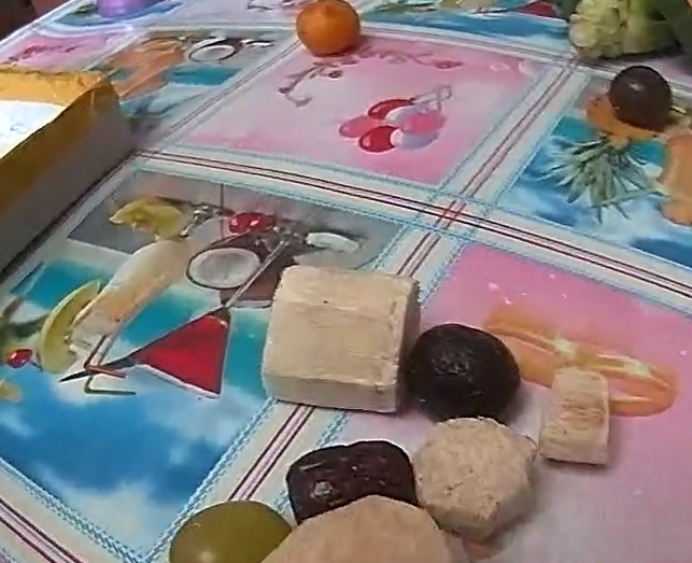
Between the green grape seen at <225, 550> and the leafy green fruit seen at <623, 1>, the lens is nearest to the green grape.
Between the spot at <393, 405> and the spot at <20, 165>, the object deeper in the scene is the spot at <20, 165>.
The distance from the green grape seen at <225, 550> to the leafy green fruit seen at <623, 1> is 28.9 centimeters.
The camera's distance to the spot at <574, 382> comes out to 13.3 centimeters.
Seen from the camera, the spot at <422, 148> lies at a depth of 24.4 centimeters.
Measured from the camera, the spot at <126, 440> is 16.2 centimeters away.
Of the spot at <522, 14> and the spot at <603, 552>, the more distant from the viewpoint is the spot at <522, 14>.
